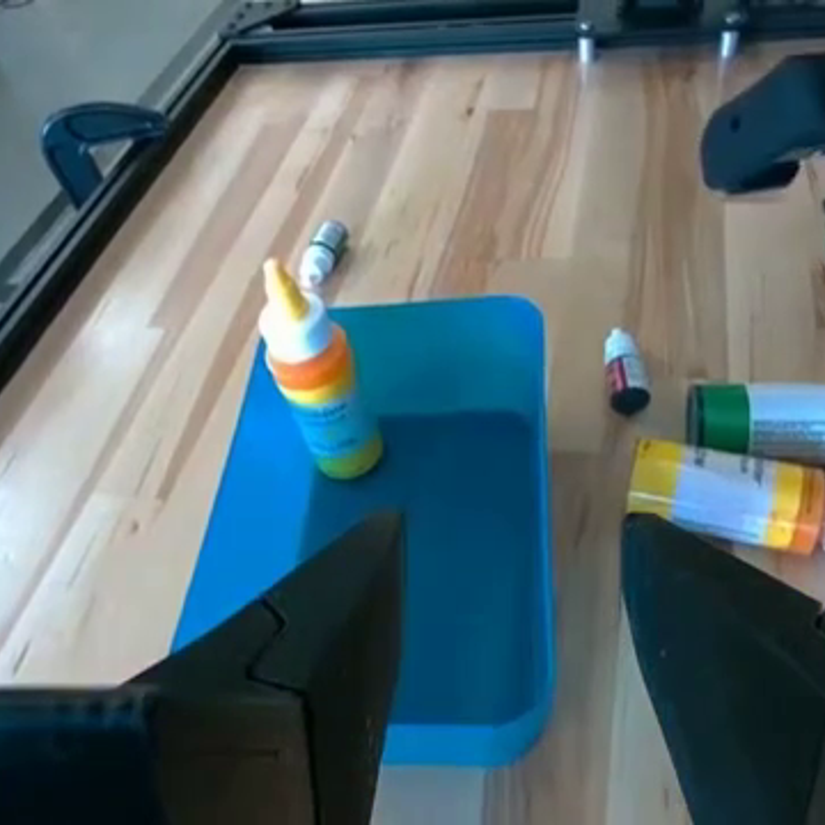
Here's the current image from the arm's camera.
(1) Tell me if the yellow bottle at column 310, row 358 is further right than the fingers. True or false?
Solution: false
(2) Tell the distance of the fingers tips to the blue tub at column 448, row 354.
Solution: 24.2 cm
(3) Tell me whether the jaws would still fall short of the yellow bottle at column 310, row 358 once pushed 8 cm along their axis. True or false?
Solution: true
